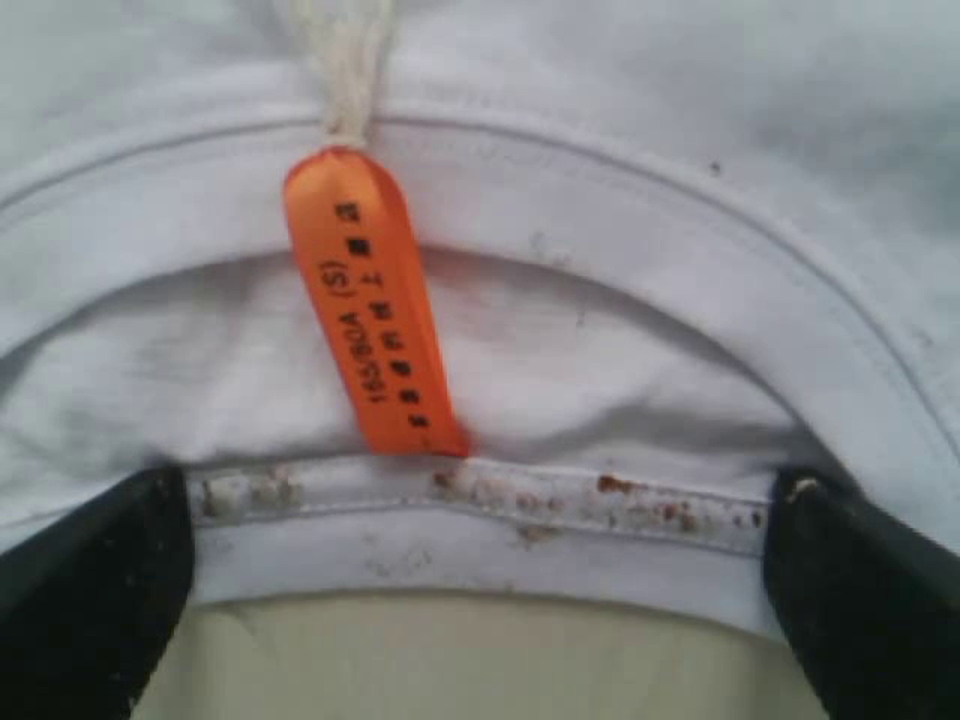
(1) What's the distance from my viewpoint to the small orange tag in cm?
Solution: 9
